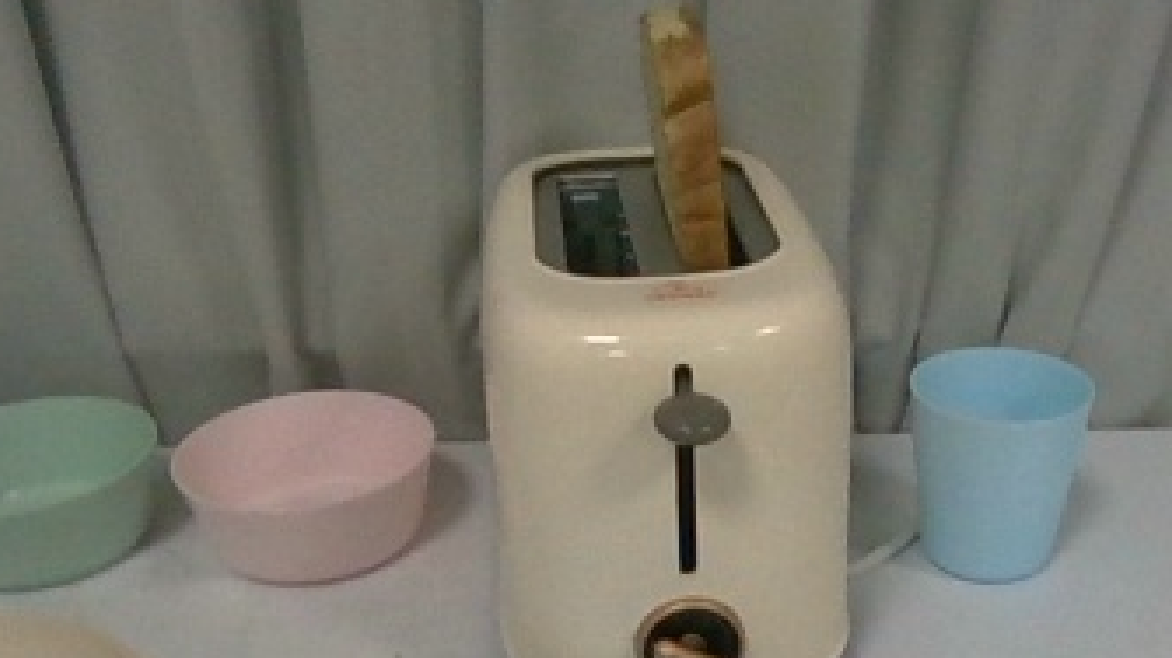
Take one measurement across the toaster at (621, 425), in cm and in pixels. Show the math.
Physical size ~ 12.5 cm
Edge pixels: (491, 425), (848, 425)
Size in pixels = 848 - 491 = 357 px
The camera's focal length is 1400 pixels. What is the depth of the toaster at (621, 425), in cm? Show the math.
Distance from the camera = focal length * physical size / size in pixels = 1400 * 12.5 / 357 = 49.0 cm
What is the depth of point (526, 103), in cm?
60.5
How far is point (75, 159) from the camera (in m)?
0.640
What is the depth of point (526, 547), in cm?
50.3
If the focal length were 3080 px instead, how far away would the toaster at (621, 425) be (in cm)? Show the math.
Distance from the camera = focal length * physical size / size in pixels = 3080 * 12.5 / 357 = 107.8 cm
